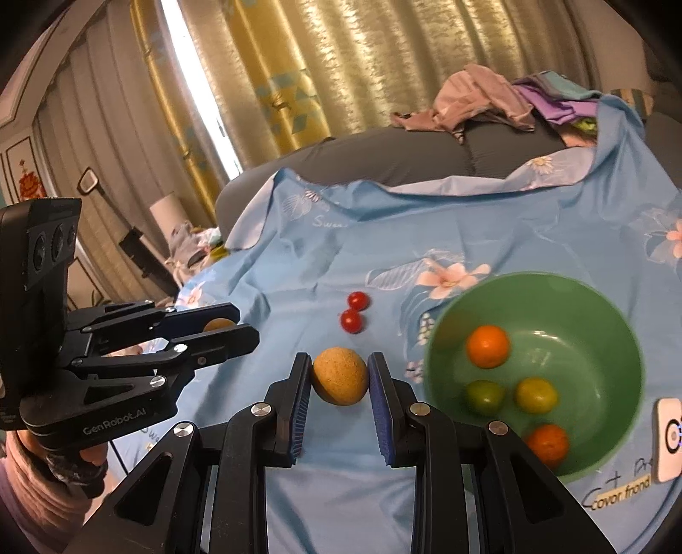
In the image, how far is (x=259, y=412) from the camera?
75mm

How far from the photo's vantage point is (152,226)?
49.85 inches

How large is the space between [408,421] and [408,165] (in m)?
0.608

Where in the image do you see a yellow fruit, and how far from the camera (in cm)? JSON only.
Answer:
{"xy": [536, 395], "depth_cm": 16.6}

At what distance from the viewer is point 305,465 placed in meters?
0.194

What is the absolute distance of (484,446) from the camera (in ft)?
0.197

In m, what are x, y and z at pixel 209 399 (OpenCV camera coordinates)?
(-0.173, 0.142, 0.297)

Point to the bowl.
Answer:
(618, 324)

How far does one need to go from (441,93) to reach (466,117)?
4.44 inches

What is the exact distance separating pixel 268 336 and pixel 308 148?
0.568 meters

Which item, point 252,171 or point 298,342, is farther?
point 252,171

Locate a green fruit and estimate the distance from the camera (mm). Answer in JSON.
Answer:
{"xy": [485, 396], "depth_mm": 189}

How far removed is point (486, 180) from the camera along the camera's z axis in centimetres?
46.7

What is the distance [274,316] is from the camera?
1.419 ft

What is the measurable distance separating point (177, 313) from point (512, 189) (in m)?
0.612

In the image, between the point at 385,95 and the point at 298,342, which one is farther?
the point at 385,95

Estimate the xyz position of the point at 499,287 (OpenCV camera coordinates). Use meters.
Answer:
(0.161, -0.005, 0.230)

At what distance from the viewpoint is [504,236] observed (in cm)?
38.7

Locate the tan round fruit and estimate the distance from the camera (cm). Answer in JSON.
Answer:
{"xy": [340, 375], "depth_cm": 10.7}

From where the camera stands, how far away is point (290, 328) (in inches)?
15.66

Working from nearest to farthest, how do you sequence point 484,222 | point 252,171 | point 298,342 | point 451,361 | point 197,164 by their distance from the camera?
point 451,361, point 298,342, point 484,222, point 252,171, point 197,164
